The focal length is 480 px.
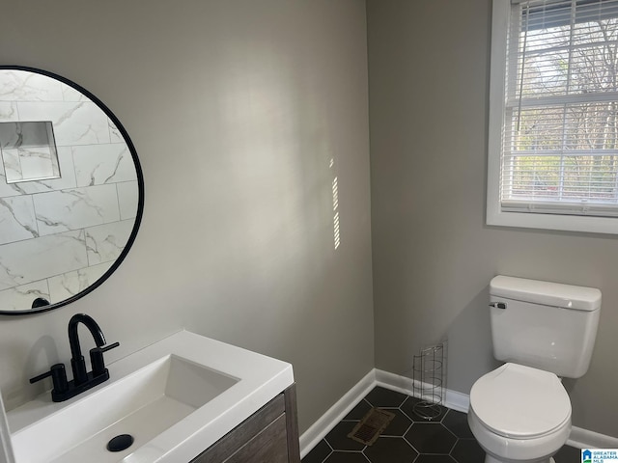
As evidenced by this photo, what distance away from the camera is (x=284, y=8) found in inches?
83.7

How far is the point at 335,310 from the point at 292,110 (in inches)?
44.1

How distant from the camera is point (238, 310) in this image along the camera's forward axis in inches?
80.7

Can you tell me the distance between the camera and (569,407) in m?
1.91

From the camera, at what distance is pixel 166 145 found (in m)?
1.70

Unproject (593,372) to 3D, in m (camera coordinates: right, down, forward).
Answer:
(1.38, 0.69, 2.34)

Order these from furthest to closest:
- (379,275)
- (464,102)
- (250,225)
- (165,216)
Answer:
(379,275)
(464,102)
(250,225)
(165,216)

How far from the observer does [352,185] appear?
273 centimetres

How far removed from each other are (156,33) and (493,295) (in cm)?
189

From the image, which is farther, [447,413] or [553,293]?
[447,413]

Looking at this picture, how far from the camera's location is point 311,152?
238cm

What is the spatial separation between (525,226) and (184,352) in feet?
5.66

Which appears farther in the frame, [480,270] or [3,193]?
[480,270]

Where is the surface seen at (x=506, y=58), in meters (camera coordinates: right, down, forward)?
(0.94, -0.83, 2.29)

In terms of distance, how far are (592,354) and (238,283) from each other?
1715 mm

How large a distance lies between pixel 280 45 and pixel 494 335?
5.65 feet

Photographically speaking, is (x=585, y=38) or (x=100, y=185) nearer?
(x=100, y=185)

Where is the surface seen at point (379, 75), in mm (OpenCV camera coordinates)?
(397, -873, 2693)

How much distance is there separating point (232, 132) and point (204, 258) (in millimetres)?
520

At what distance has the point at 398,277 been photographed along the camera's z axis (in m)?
2.87

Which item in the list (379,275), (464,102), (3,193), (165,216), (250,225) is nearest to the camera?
(3,193)

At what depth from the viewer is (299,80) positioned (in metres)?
2.26

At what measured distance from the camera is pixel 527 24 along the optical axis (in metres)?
2.23
